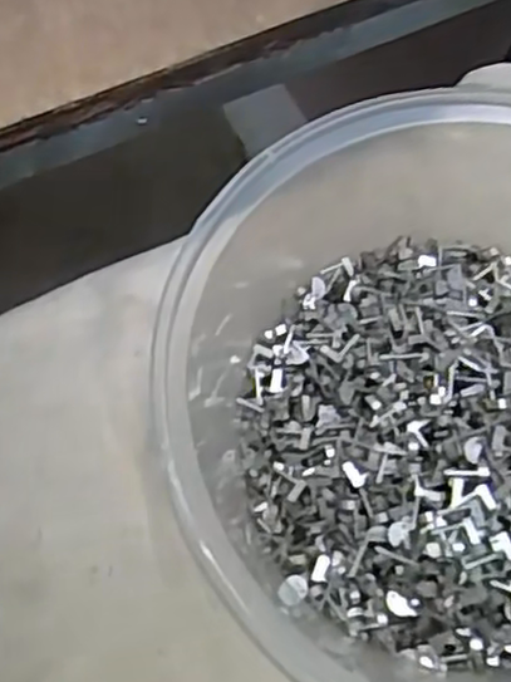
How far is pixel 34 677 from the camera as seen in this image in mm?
221

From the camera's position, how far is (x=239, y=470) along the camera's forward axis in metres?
0.234

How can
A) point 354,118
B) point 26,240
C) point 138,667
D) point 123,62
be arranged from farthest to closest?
point 26,240 → point 123,62 → point 138,667 → point 354,118

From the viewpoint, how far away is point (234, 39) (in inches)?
10.21

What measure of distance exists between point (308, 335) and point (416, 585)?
0.065m

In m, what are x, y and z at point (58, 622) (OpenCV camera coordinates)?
(-0.051, 0.071, 0.225)

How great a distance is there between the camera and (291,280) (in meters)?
0.238

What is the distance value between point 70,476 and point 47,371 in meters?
0.034

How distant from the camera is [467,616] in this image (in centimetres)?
21.3

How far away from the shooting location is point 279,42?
0.268 metres

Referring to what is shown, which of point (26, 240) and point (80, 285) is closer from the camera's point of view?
point (80, 285)

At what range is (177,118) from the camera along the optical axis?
316 mm

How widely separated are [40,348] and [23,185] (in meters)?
0.084

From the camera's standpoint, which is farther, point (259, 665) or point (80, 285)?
point (80, 285)

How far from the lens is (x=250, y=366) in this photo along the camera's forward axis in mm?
234

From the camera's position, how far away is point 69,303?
265 mm

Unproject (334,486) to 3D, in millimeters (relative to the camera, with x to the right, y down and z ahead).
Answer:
(19, 35, 219)

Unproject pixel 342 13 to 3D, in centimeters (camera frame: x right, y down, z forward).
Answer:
(2.8, -10.7, 27.1)

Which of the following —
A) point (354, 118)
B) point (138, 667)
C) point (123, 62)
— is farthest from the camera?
point (123, 62)

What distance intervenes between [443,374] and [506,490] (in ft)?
0.096

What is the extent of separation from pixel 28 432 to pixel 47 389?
0.045 feet

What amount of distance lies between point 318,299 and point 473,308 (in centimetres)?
4.0
